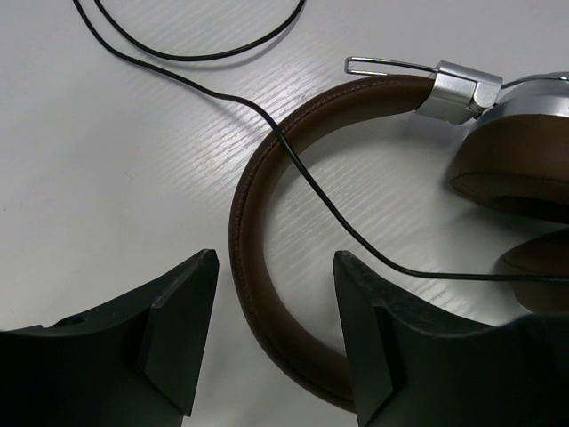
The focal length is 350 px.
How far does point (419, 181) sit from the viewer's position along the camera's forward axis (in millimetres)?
178

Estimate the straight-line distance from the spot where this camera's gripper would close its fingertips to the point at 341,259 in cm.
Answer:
3.2

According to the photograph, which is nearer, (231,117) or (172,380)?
(172,380)

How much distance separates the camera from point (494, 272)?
178mm

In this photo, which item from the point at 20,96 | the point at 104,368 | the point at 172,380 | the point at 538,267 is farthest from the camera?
the point at 20,96

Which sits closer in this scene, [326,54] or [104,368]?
[104,368]

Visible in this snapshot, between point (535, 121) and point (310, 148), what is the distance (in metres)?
0.10

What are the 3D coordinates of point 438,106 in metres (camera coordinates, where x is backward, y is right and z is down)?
(-0.143, 0.063, -0.046)

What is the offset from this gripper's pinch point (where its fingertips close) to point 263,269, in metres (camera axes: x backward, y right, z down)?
(-0.018, -0.005, 0.008)

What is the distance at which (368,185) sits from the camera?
178 mm

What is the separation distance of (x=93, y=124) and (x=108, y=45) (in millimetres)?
41

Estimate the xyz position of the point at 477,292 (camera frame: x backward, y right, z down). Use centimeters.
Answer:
(-17.8, 9.8, 3.8)

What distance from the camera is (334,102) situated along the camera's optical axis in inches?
5.49

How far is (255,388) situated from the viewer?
0.18m

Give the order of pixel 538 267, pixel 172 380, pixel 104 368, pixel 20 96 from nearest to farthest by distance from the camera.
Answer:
pixel 104 368, pixel 172 380, pixel 538 267, pixel 20 96

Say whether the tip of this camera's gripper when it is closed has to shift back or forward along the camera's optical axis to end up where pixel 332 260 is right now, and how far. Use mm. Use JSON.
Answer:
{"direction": "forward", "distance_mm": 28}

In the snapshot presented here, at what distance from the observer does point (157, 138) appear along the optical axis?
6.98 inches

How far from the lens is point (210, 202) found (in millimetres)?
178

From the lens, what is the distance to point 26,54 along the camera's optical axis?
17.7 centimetres

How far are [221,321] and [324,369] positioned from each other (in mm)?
57

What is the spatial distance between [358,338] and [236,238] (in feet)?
0.23

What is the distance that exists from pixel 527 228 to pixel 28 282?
0.26 meters

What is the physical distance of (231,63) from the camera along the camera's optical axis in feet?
0.58

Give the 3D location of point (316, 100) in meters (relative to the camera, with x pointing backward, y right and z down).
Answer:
(-0.139, 0.012, -0.047)

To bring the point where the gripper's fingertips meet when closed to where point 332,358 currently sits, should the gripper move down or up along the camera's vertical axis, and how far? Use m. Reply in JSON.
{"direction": "down", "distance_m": 0.048}

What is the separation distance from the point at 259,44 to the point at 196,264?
0.394ft
